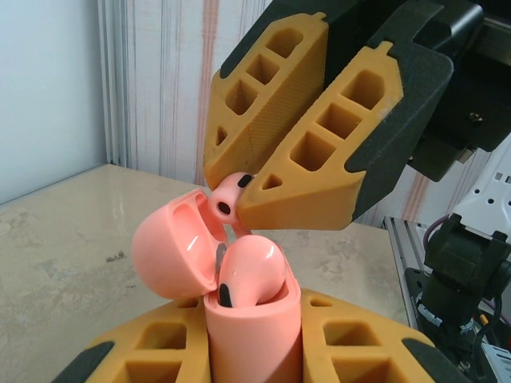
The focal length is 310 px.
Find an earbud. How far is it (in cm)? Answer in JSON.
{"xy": [252, 270], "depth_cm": 6.7}
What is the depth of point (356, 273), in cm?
51.4
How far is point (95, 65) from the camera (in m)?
0.812
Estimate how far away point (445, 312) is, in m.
0.408
